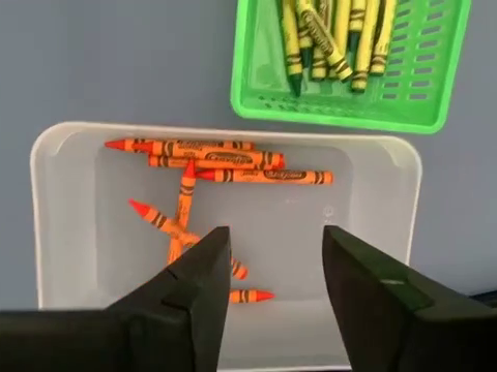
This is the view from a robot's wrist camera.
[request] A person stands in front of the camera, facing it. Which of their hands, left or right, is farther from the green tray at (402, 104)?
A. right
B. left
[reply] A
[request] Calling sorted(objects, key=lambda o: o.y) on pixel coordinates with y pointing down, which is first, the orange crayon at (278, 176) or the yellow crayon at (319, 32)?
A. the yellow crayon
B. the orange crayon
[reply] A
[request] Which is nearer to bumping into the bottom border of the picture: the yellow crayon at (319, 32) or the orange crayon at (278, 176)?
A. the orange crayon
B. the yellow crayon
[reply] A
